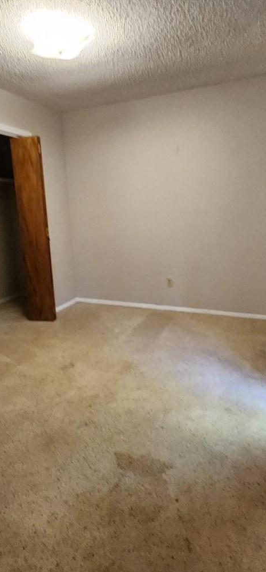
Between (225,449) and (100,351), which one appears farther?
(100,351)

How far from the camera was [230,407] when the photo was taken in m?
2.16

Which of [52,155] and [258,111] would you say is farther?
[52,155]

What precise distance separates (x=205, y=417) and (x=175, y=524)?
75cm

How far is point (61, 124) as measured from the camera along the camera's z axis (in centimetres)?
420

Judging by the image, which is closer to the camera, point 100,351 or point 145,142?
point 100,351

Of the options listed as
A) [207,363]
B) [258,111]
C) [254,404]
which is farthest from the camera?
[258,111]

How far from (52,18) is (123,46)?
627 mm

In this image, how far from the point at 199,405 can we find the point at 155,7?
98.4 inches

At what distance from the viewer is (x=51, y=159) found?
13.2 ft

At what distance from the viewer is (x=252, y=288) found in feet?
12.2

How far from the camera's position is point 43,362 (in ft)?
9.46

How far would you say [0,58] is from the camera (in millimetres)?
2551

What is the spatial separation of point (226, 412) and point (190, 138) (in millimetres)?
2850

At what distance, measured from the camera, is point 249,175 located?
3508mm

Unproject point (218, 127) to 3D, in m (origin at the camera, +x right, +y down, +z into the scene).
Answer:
(0.91, -1.67, 3.52)

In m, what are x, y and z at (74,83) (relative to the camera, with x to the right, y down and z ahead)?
(-0.57, -1.96, 3.19)

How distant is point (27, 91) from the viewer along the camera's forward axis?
3.36 meters

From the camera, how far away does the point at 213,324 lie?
3644 millimetres

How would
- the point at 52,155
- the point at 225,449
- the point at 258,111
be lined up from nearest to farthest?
the point at 225,449 < the point at 258,111 < the point at 52,155

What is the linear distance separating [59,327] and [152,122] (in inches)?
99.8

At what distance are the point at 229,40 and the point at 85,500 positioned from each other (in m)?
3.14

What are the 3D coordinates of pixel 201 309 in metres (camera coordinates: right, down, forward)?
(0.82, 0.28, 4.00)
